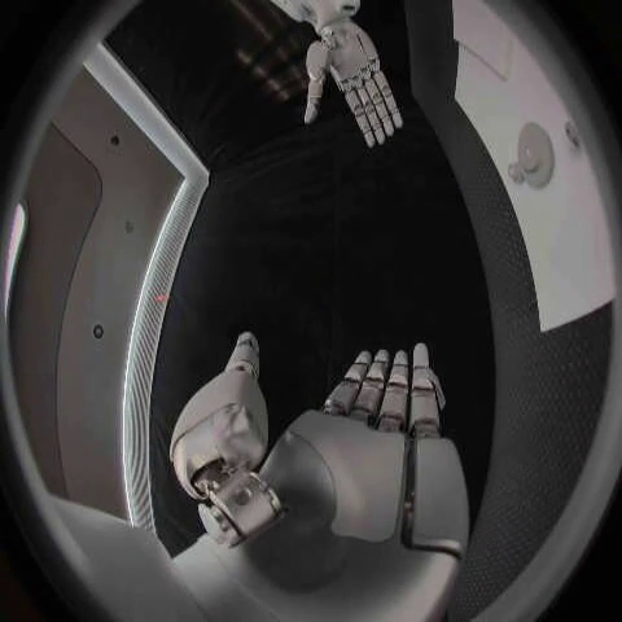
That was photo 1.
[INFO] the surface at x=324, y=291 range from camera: 0.707 m
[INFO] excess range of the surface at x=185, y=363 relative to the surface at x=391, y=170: 0.233 m
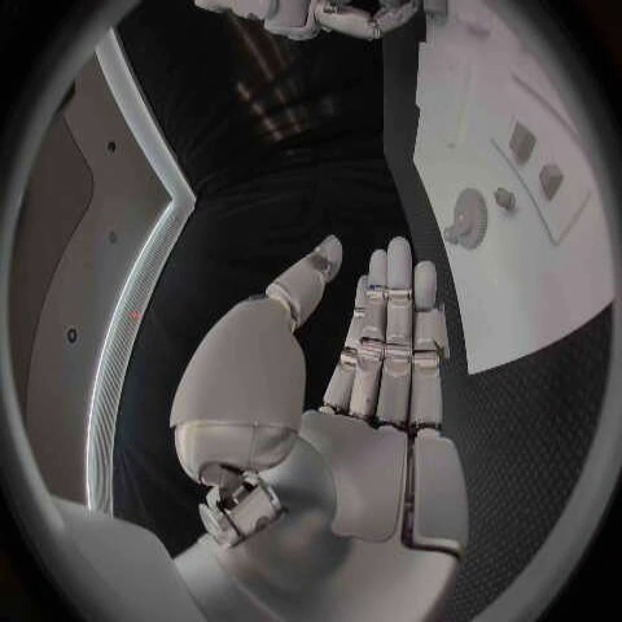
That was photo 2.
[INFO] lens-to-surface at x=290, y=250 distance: 0.895 m
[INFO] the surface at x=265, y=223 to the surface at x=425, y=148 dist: 0.942 m
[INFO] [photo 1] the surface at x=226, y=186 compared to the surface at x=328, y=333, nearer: the surface at x=328, y=333
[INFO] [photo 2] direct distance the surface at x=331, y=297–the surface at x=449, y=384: 0.544 m
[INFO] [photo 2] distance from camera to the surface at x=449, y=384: 0.228 m
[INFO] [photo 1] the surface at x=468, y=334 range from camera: 0.422 m
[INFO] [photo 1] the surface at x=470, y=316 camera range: 0.433 m
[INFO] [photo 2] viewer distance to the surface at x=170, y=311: 0.966 m
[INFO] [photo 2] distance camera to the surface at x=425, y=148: 0.228 m
